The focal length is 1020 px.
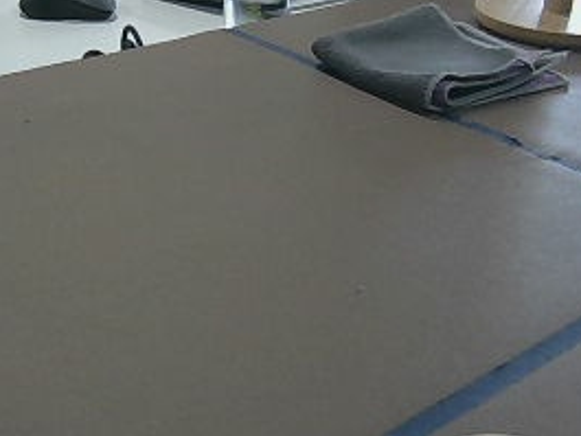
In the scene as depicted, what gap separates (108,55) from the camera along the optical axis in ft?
2.30

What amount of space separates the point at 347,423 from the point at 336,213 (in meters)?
0.16

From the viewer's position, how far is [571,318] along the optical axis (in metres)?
0.43

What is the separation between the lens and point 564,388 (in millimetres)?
383

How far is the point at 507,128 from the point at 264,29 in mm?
231

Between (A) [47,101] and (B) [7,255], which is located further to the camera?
(A) [47,101]

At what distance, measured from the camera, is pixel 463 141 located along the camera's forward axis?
1.946 ft

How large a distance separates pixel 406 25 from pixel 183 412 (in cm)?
42.9

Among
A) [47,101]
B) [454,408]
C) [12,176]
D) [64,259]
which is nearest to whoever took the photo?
[454,408]

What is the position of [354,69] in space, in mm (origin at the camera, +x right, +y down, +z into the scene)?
(41, -97, 662)

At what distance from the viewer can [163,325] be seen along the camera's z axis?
1.323 feet

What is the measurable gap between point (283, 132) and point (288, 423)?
0.27 meters

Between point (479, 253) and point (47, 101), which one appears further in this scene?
point (47, 101)

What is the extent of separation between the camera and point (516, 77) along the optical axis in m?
0.67

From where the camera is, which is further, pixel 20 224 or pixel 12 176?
pixel 12 176

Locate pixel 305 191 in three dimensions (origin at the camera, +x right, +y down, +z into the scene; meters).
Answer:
(0.008, -0.013, 0.521)

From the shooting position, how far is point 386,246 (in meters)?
0.47

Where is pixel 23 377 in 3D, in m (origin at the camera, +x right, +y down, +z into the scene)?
(-0.097, 0.058, 0.367)

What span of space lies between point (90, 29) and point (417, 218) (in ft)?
2.13

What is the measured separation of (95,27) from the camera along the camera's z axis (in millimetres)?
1066

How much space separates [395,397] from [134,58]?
1.327 ft

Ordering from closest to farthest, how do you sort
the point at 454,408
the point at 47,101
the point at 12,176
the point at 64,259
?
the point at 454,408
the point at 64,259
the point at 12,176
the point at 47,101

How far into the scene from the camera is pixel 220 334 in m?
0.40
